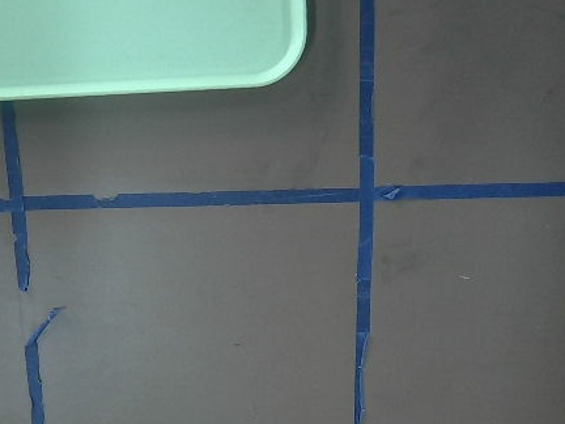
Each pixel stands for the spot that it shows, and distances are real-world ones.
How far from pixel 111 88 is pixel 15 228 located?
0.124 meters

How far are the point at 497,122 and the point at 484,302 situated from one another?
129 millimetres

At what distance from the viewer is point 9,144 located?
1.348 ft

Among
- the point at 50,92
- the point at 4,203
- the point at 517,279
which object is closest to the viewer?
the point at 50,92

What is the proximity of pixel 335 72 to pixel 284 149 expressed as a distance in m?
0.061

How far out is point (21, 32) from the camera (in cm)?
39.8

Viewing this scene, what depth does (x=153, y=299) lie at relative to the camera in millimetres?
434

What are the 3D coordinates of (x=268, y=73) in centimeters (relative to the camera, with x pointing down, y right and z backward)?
(-8.9, -0.9, -39.9)

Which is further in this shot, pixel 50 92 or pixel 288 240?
pixel 288 240

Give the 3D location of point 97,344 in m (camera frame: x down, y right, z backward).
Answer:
(0.098, -0.137, -0.438)

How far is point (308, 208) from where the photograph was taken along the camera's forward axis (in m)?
0.430

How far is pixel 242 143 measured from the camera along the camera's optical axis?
0.420 meters

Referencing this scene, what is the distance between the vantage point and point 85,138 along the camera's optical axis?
41.3 cm

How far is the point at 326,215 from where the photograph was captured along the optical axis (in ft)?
1.416

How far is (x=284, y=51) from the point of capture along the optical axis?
408 mm

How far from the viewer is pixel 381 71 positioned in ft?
1.370

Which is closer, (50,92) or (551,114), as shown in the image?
(50,92)

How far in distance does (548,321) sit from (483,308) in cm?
5.0

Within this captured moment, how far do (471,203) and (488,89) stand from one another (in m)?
0.078

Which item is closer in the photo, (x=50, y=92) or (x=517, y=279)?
(x=50, y=92)

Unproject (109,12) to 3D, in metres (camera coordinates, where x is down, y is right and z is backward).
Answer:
(-0.130, -0.113, -0.399)

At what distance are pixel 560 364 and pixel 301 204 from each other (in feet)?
0.757

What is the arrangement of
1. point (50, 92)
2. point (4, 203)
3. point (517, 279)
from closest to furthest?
point (50, 92), point (4, 203), point (517, 279)
